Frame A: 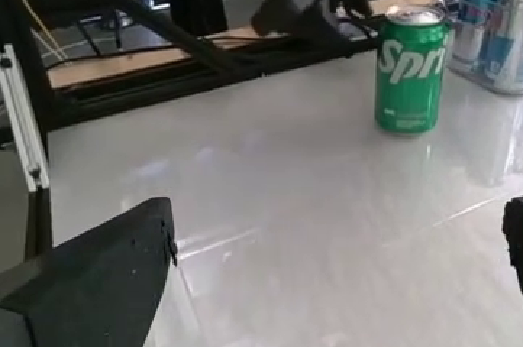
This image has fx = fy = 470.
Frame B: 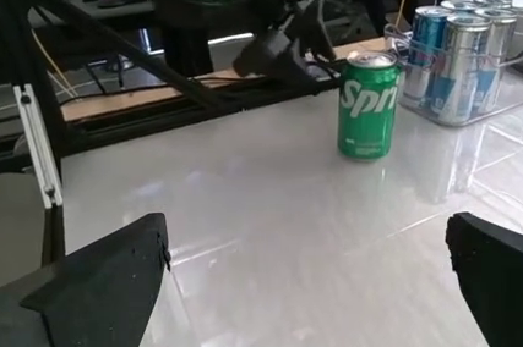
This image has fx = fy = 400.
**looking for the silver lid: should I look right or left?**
Right.

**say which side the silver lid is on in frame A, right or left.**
Right.

